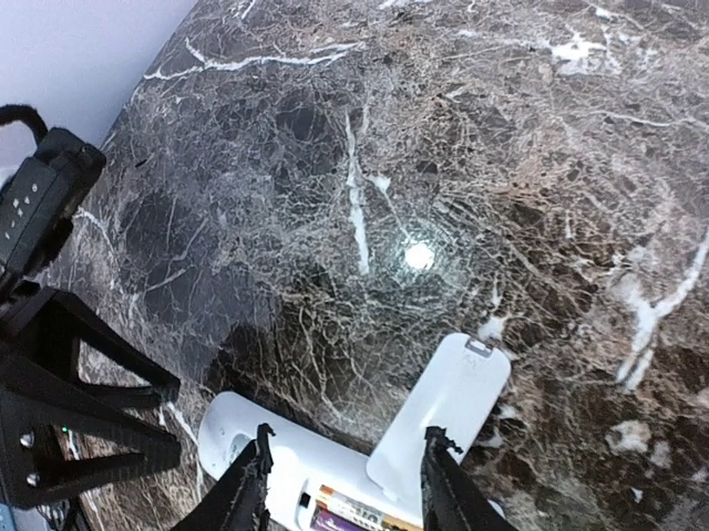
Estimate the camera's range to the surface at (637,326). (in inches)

~4.1 inches.

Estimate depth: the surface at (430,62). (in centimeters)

~16.8 centimeters.

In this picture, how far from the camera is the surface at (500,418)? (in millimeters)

~120 millimeters.

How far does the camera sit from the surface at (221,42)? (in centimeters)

~27.4 centimeters.

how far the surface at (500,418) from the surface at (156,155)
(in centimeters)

~29.6 centimeters.

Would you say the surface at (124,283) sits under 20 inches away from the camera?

Yes.

